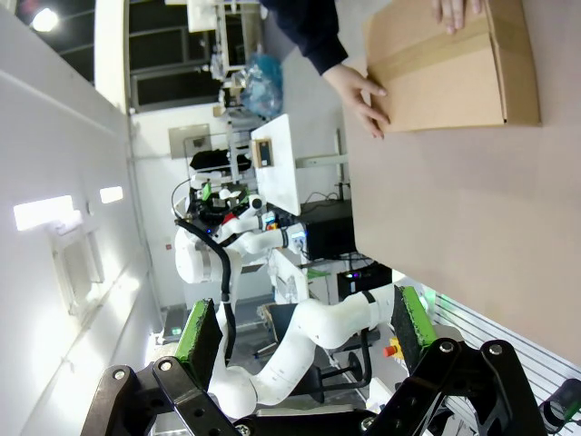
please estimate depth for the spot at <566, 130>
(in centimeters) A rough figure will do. About 33 centimeters
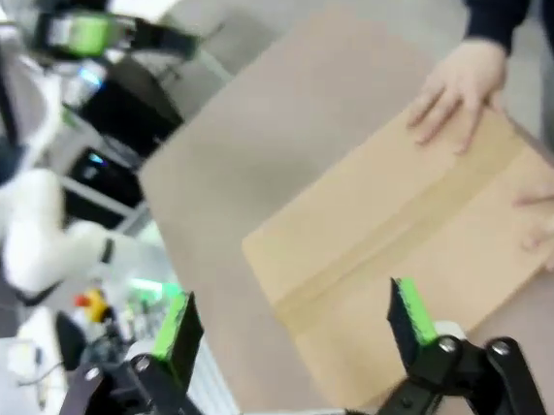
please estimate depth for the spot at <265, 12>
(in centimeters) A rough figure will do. About 218 centimeters
